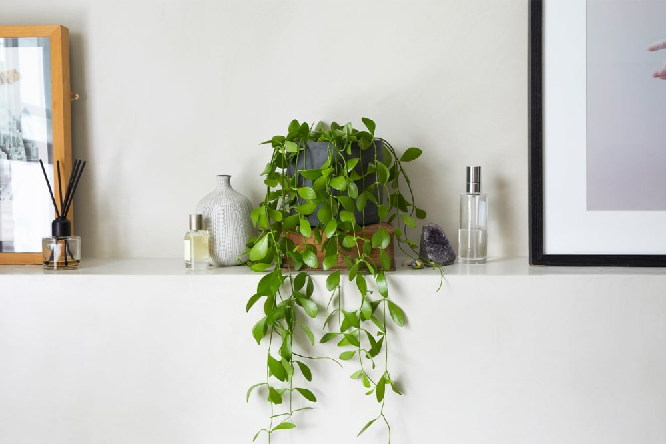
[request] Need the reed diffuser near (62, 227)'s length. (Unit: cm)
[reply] My estimate is 18.9 centimetres.
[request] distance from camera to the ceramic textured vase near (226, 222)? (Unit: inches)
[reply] Somewhere near 46.3 inches.
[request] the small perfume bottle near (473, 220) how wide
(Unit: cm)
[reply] Close to 4.7 centimetres.
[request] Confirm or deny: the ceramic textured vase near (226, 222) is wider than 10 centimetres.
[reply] No.
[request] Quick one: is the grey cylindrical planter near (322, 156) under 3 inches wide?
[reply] No.
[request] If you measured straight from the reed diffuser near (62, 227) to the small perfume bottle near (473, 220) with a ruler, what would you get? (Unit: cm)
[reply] Roughly 71.8 centimetres.
